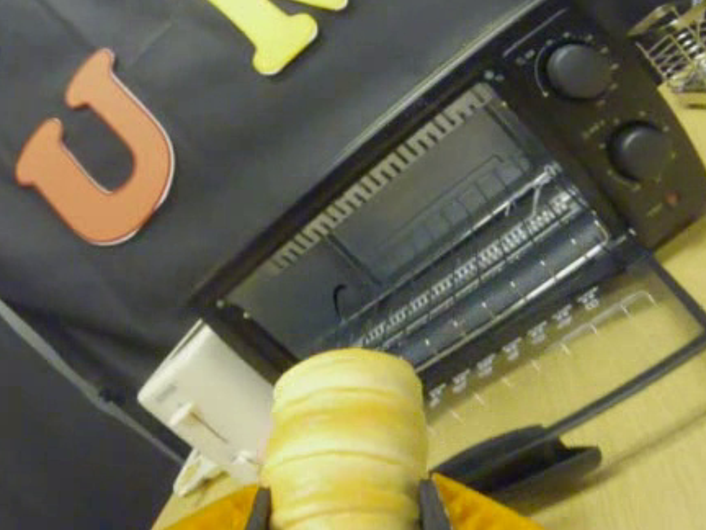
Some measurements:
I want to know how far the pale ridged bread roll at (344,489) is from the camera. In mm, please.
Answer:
122
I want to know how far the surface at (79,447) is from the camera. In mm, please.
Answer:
839
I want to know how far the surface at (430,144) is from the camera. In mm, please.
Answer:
300
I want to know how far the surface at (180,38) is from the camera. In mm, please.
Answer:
748
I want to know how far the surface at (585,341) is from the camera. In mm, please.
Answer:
294
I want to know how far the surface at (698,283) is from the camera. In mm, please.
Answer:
253
